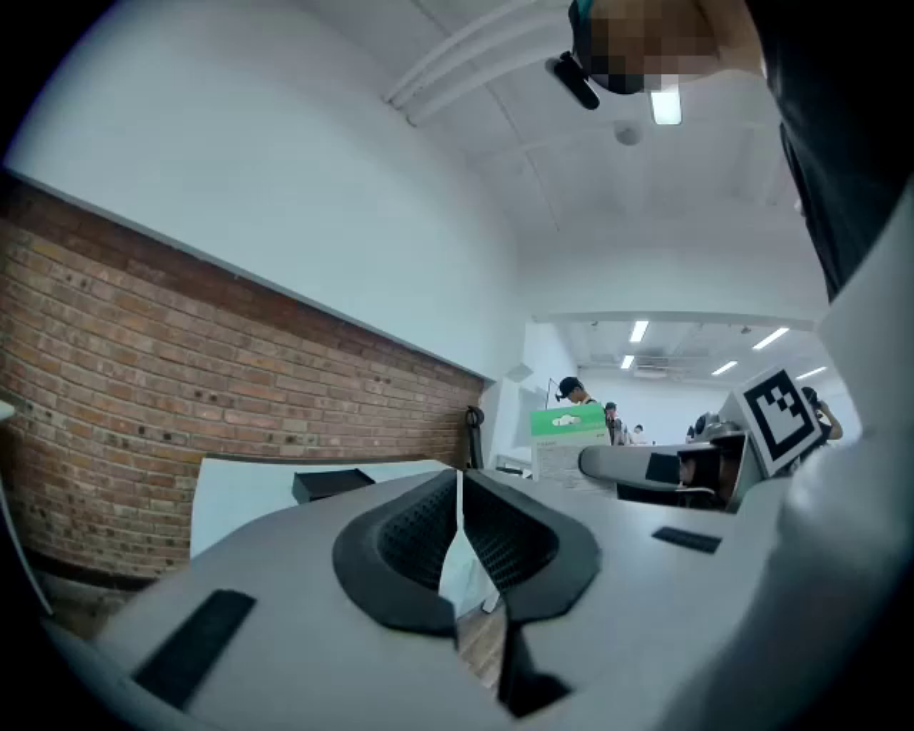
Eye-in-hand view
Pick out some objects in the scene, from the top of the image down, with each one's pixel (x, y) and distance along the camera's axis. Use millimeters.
1. green and white box: [559, 436], 180 mm
2. black box: [307, 487], 498 mm

